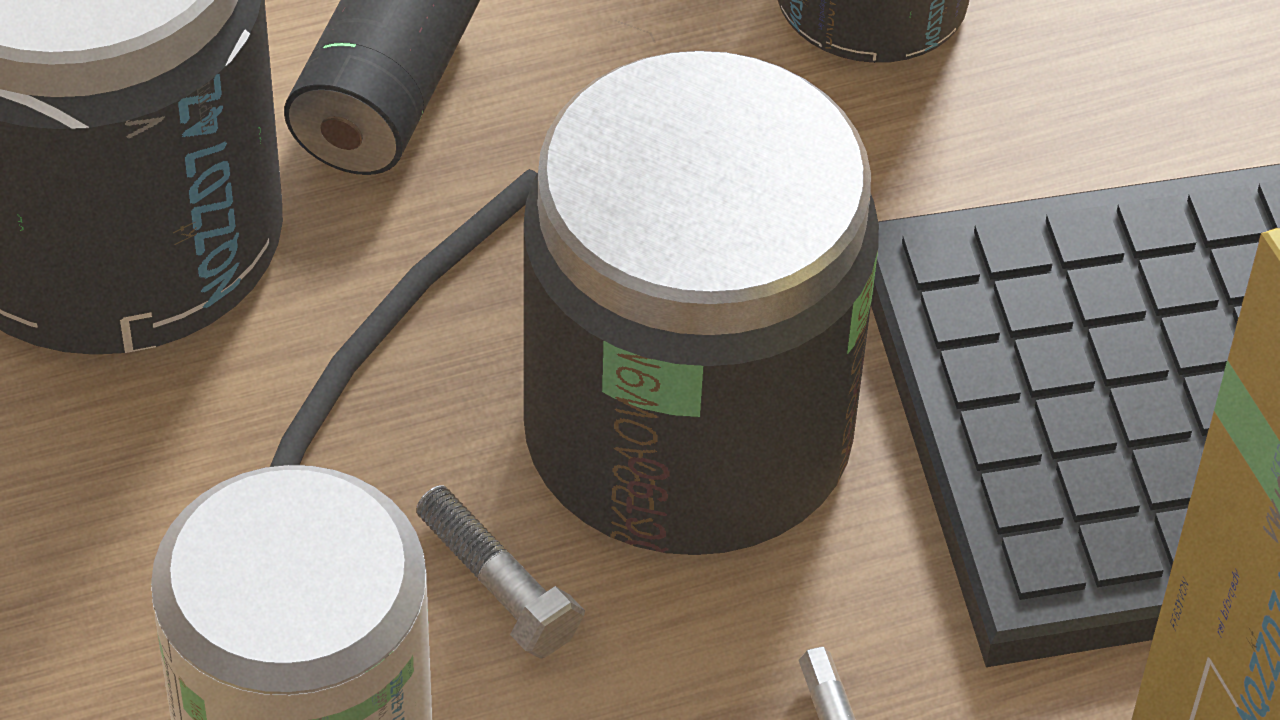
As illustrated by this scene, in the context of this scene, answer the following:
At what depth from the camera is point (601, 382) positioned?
774mm

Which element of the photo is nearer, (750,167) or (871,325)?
(750,167)

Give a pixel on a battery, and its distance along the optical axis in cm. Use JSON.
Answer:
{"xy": [373, 79], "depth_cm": 87.3}

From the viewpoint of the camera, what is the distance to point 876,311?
0.86 meters

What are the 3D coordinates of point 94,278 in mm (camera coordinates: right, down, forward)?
(-132, -20, 826)

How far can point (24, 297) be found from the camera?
0.83m

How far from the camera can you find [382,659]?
651 millimetres

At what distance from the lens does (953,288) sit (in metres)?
0.85

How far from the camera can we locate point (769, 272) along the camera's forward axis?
0.75 m

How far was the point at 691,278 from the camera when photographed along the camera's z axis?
2.453ft

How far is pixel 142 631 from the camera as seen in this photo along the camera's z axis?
0.81m

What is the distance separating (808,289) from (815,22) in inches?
7.00

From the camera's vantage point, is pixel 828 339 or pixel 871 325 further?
pixel 871 325

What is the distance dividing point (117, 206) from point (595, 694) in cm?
16.1

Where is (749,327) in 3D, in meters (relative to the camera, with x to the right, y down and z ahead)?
(0.024, -0.007, 0.755)

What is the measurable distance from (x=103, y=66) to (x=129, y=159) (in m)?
0.03

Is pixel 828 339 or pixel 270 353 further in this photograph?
pixel 270 353

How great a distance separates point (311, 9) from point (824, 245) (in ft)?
0.76
